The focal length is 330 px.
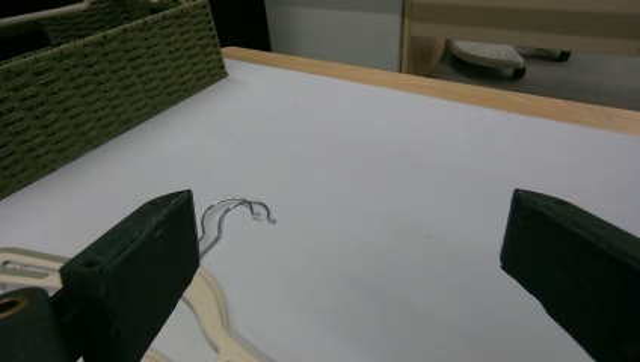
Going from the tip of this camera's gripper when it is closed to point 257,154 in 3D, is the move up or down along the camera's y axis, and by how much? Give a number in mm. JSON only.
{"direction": "up", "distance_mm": 36}

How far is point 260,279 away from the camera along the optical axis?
0.250m

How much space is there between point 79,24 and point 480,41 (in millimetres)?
1314

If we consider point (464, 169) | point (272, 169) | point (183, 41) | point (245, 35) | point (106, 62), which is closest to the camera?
point (464, 169)

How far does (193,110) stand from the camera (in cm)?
47.1

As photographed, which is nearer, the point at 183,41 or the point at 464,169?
the point at 464,169

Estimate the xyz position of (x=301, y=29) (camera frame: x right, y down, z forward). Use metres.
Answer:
(-0.088, -0.727, 1.572)

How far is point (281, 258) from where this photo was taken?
0.262 meters

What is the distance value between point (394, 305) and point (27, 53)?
67.7cm

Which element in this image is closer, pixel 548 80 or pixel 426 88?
pixel 426 88

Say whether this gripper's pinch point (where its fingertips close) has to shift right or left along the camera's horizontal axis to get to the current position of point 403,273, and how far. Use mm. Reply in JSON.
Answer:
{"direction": "right", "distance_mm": 53}

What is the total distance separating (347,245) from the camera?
26.5cm

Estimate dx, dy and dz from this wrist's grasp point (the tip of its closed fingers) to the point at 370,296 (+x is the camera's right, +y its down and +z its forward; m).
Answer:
(0.027, 0.075, 0.117)

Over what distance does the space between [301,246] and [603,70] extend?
6.812ft

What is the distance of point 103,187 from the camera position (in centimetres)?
35.8

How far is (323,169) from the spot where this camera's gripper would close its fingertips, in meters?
0.230

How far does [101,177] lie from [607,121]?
0.588 metres

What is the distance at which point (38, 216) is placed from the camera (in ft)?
1.092

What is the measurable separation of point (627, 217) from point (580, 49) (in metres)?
1.196

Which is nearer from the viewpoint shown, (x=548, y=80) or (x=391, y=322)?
(x=391, y=322)

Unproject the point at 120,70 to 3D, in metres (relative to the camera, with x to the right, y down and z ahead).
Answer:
(-0.254, -0.141, 0.416)

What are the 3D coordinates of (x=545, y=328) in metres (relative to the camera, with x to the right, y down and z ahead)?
(0.140, 0.091, 0.201)

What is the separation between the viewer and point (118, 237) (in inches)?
2.63

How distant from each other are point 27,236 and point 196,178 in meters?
0.163

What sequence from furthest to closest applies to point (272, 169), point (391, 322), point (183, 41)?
point (183, 41) → point (272, 169) → point (391, 322)

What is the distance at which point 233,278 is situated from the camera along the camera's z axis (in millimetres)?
253

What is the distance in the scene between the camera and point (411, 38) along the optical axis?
1.457 meters
